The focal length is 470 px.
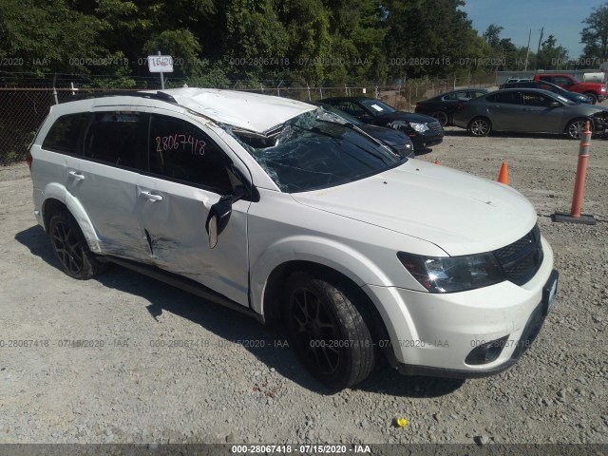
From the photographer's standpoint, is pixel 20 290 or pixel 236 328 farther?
pixel 20 290

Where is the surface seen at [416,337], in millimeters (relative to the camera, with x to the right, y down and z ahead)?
(612, 596, 2578)

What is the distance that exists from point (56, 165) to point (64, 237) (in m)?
0.71

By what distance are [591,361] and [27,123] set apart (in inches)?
547

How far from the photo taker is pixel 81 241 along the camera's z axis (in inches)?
177

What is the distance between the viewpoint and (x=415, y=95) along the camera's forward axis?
3042 centimetres

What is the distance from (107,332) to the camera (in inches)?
149

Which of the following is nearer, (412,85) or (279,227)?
(279,227)

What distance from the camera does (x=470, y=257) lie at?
101 inches

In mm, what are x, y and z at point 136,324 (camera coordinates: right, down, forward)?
(-1377, 792, 3896)

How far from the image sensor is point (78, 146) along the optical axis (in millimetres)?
4387

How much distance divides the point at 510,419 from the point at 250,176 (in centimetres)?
216

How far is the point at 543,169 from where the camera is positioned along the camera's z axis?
9664mm

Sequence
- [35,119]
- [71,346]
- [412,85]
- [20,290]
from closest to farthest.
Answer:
1. [71,346]
2. [20,290]
3. [35,119]
4. [412,85]

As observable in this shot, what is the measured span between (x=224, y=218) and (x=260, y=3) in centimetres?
2370

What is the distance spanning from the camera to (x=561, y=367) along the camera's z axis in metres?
3.16

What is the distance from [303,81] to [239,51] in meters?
4.45

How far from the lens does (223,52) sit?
24.2m

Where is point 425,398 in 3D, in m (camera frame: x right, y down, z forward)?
(0.76, 1.07, 2.96)

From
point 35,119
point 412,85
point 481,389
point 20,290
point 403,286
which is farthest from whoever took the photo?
point 412,85

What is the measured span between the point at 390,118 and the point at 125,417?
10600 millimetres

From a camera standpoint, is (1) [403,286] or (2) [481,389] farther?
(2) [481,389]

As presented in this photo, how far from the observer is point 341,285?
280 cm
